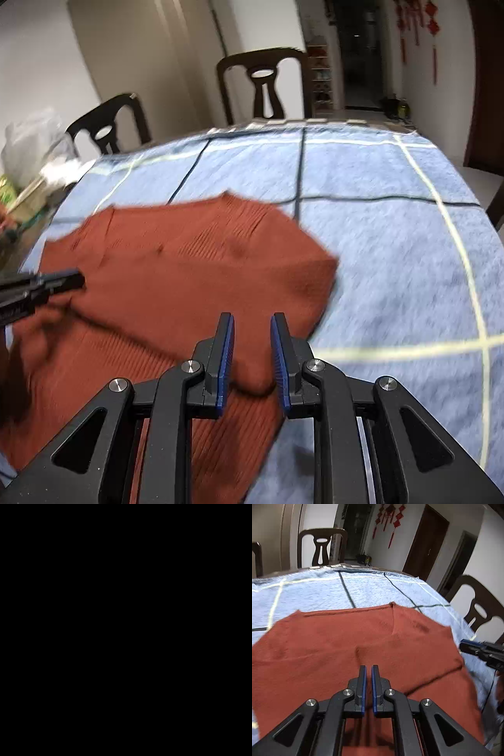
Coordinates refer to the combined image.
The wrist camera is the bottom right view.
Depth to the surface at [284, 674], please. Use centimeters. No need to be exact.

10

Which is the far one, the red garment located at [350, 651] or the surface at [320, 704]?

red garment located at [350, 651]

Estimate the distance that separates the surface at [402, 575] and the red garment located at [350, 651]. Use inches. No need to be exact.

17

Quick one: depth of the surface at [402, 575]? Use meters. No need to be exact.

0.45

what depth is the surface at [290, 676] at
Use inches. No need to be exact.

4

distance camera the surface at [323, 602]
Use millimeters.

214

